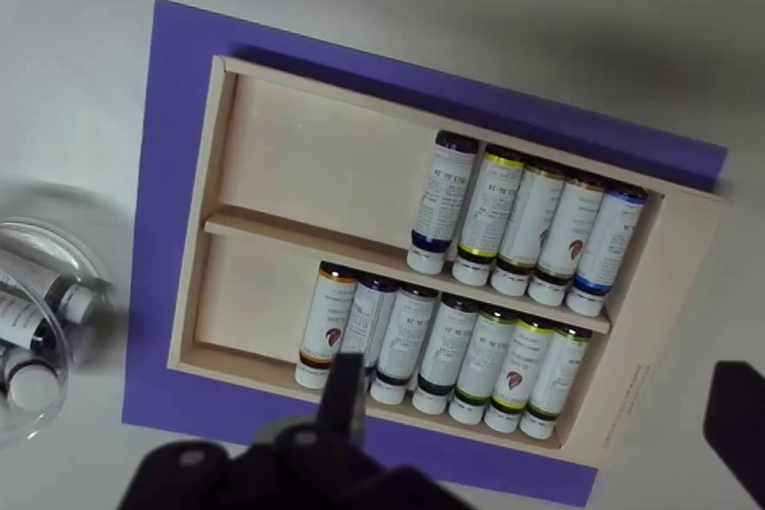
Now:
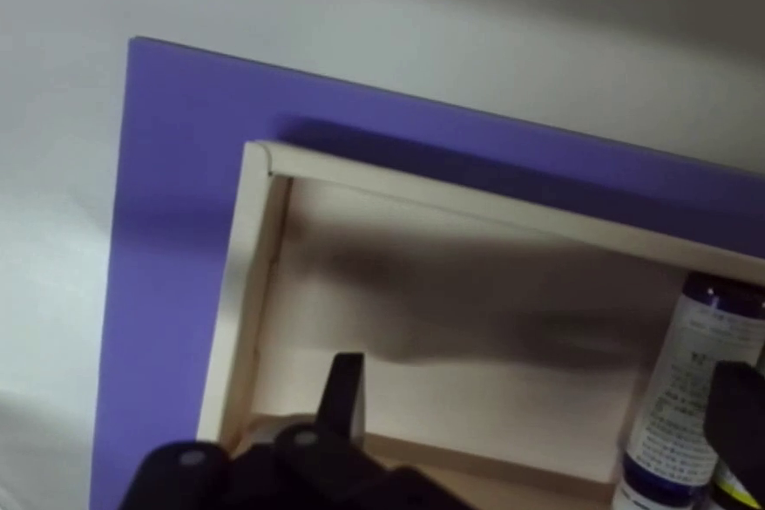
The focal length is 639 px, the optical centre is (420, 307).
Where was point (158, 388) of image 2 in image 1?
[169, 188]
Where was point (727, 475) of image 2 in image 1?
[460, 237]
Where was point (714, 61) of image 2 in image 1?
[452, 21]
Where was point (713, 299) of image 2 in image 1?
[446, 144]
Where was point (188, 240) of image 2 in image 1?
[185, 107]
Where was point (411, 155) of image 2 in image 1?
[299, 65]
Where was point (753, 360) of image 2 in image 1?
[467, 175]
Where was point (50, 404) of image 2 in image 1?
[111, 196]
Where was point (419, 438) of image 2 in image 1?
[308, 220]
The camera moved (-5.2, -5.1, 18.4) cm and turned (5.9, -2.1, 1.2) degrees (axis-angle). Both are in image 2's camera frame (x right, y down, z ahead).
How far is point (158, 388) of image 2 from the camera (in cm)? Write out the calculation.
Match in image 1: (169, 188)
Lens distortion: small
With the camera's turn undone = (169, 188) rotated by (-5.9, 2.1, -1.2) degrees = (197, 261)
Shift in y = 261 - 388 = -127 px
Pixels from centre = 261 - 307 = -46 px
Depth = (focal length * move down - pixels from centre * move ahead) / shift = (639 * (-5.1) - (-46) * 18.4) / (-127) = (-3258.9 - (-846.4)) / (-127) = -2412.5 / (-127) = 19.0 cm
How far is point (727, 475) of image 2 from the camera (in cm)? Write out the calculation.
Match in image 1: (460, 237)
Lens distortion: small
With the camera's turn undone = (460, 237) rotated by (-5.9, 2.1, -1.2) degrees = (482, 302)
Shift in x = 482 - 727 = -245 px
Pixels from centre = 482 - 420 = 62 px
Depth = (focal length * move right - pixels from centre * move ahead) / shift = (639 * (-5.2) - 62 * 18.4) / (-245) = (-3322.8 - 1140.8) / (-245) = -4463.6 / (-245) = 18.2 cm
